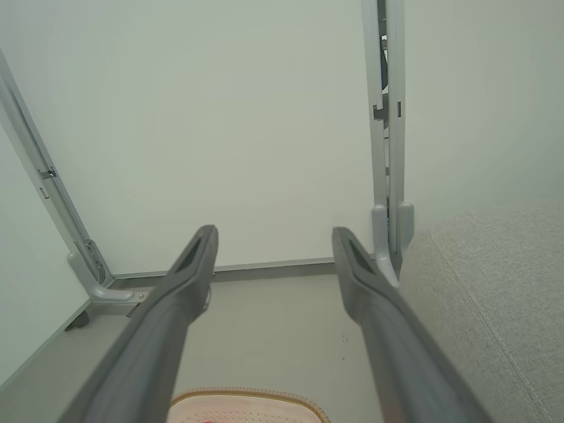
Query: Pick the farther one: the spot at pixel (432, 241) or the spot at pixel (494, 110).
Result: The spot at pixel (494, 110).
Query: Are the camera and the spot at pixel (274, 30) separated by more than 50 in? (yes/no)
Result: No.
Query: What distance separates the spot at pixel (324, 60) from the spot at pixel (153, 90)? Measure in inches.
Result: Approximately 17.3 in.
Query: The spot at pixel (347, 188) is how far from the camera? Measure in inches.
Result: Approximately 31.4 in.
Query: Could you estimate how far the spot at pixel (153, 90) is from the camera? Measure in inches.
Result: Approximately 28.8 in.
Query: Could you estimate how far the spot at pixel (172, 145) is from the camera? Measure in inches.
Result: Approximately 31.2 in.
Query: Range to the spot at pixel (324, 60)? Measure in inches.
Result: Approximately 26.5 in.
